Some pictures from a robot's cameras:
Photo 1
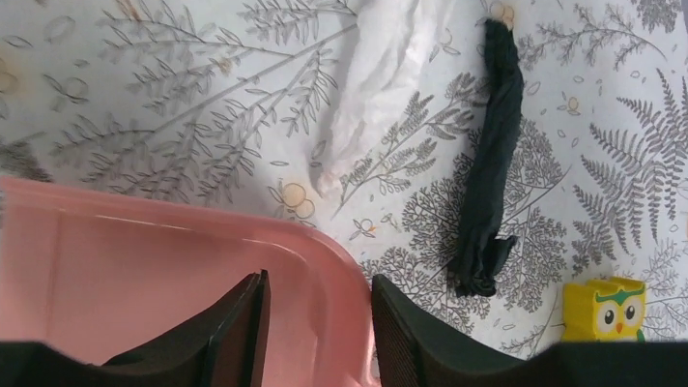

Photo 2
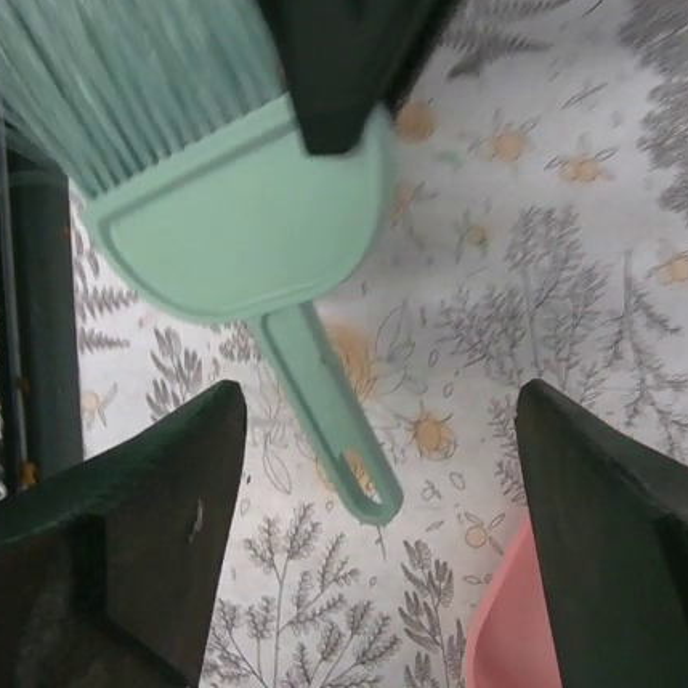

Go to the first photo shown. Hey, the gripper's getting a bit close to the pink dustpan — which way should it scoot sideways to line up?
left
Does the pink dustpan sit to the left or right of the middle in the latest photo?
right
